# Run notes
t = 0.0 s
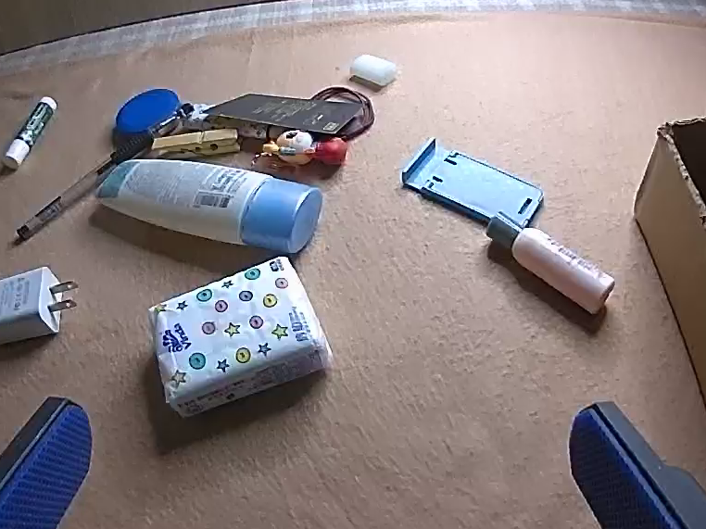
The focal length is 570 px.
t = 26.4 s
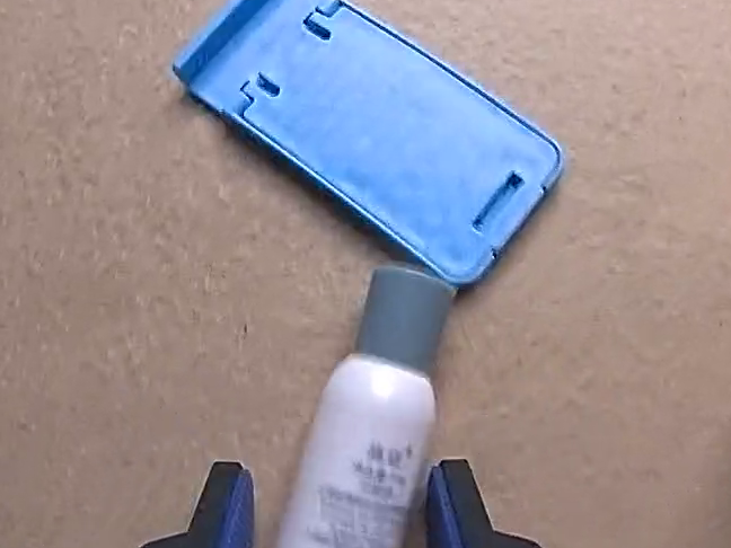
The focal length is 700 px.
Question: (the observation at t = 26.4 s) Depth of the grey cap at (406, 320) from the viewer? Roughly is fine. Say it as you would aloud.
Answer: Twelve centimetres

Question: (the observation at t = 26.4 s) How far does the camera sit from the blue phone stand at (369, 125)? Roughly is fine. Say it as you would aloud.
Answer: Thirteen centimetres

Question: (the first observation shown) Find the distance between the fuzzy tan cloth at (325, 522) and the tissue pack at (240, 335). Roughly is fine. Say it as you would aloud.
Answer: Nine centimetres

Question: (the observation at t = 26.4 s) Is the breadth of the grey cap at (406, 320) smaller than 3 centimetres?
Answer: Yes

